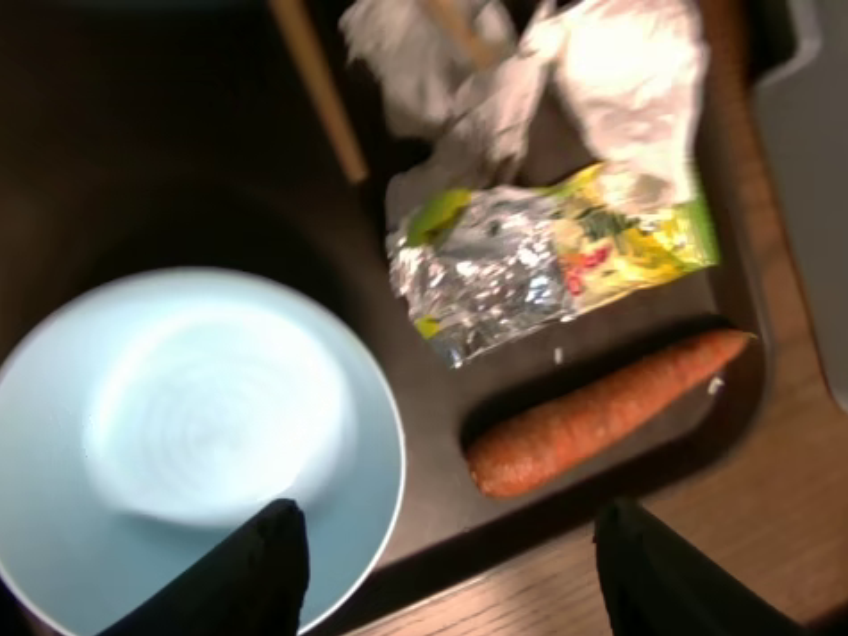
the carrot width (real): 0.9in.
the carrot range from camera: 8.4in.
